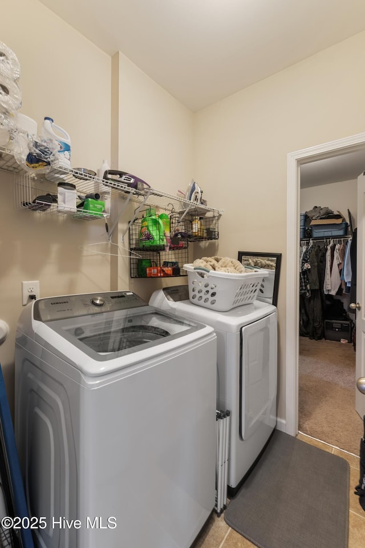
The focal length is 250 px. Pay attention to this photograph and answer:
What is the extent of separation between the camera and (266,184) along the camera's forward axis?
1.99 metres

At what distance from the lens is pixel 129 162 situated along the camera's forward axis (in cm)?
180

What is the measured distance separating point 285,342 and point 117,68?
2.35 meters

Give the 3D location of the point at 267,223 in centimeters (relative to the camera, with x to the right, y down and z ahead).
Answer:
(69, -41, 200)

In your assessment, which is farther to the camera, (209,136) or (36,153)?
(209,136)

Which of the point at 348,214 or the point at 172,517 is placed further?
the point at 348,214

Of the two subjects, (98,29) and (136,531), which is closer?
(136,531)

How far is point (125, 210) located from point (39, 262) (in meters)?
0.71

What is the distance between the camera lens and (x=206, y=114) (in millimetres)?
2373

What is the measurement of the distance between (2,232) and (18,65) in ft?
2.46

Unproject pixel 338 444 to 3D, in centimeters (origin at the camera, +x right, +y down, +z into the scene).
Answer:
(116, 127, 183)

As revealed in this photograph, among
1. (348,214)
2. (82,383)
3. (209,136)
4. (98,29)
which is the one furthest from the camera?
(348,214)

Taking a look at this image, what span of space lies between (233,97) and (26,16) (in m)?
1.56

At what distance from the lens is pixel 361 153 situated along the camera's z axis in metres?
3.23

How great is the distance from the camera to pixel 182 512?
1.04m

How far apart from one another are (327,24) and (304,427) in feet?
9.38

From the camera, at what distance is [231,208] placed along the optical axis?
2.20 meters

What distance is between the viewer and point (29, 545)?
0.93m

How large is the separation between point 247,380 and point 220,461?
17.0 inches

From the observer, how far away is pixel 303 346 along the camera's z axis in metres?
3.99

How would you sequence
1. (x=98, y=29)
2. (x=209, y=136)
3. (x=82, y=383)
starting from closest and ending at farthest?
(x=82, y=383) → (x=98, y=29) → (x=209, y=136)

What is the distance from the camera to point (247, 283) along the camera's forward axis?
1.59 m

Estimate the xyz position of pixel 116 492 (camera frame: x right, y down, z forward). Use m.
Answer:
(-0.21, 0.69, 0.77)
